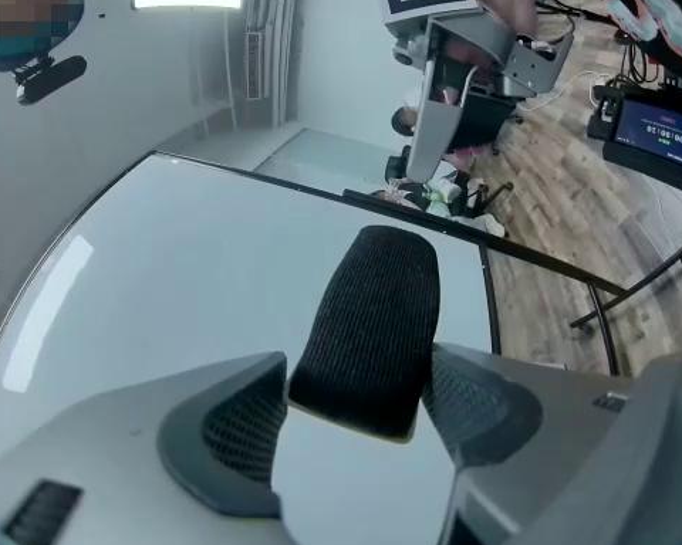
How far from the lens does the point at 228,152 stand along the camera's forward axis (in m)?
2.218

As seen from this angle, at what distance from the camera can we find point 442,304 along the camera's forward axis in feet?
1.045

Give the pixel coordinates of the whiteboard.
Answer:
(145, 295)

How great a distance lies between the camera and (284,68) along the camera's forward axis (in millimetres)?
2030

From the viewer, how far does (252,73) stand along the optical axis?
6.473ft

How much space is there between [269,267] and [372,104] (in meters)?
3.063

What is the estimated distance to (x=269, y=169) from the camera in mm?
2168

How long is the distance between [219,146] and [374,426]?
3152 millimetres

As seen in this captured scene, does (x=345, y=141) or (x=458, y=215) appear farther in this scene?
(x=345, y=141)

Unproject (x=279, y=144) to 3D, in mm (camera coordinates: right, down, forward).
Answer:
(-834, -1656, 2449)

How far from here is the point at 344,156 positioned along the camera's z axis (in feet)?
8.217

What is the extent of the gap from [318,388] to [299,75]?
3.566m

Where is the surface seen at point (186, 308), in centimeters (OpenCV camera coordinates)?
(-21.0, 5.4, 26.3)

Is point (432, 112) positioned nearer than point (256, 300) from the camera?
Yes

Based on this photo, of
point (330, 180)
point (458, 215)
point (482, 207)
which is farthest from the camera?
point (330, 180)

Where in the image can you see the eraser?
(370, 327)

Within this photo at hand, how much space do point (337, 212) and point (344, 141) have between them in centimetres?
294.2

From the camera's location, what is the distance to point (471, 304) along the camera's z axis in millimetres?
322

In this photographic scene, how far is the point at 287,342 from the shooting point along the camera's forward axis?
265 mm
